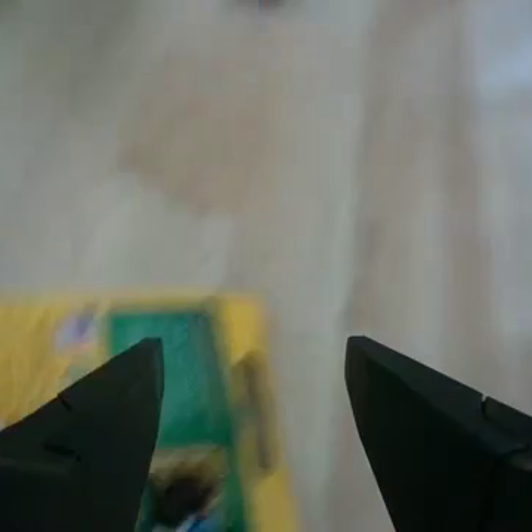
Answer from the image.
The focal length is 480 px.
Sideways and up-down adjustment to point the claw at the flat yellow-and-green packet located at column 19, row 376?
0.055m to the left, then 0.005m down
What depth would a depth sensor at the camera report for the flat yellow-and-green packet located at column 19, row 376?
0.110m
